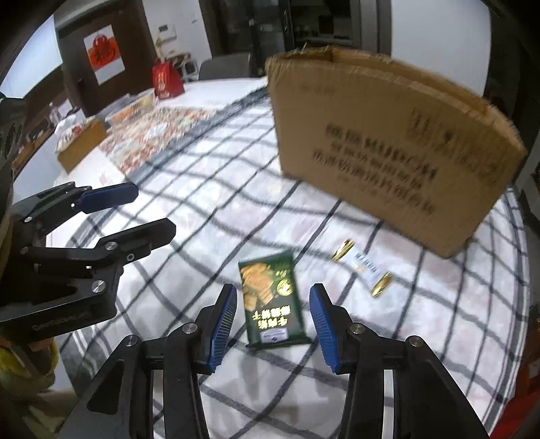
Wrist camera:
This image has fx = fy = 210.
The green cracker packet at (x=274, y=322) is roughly 4.5 centimetres across.
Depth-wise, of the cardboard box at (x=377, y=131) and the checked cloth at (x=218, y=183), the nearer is the cardboard box.
